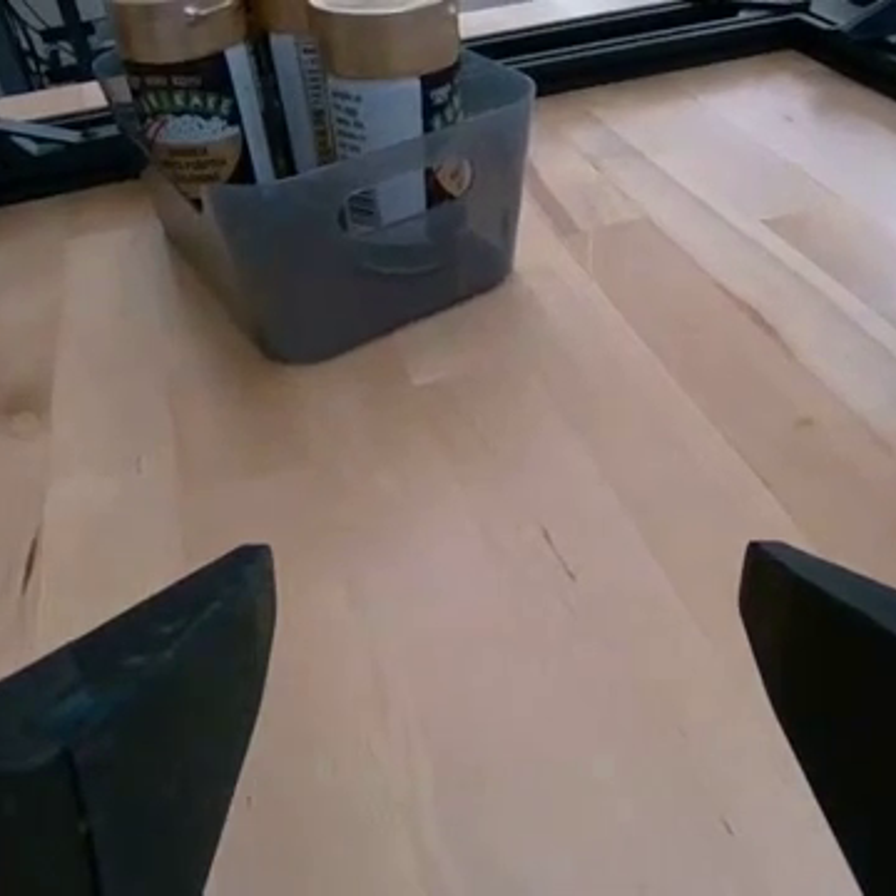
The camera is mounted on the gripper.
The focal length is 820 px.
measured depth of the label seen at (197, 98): 340 mm.
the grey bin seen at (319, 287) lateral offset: Left by 56 mm.
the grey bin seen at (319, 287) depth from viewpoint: 317 mm.
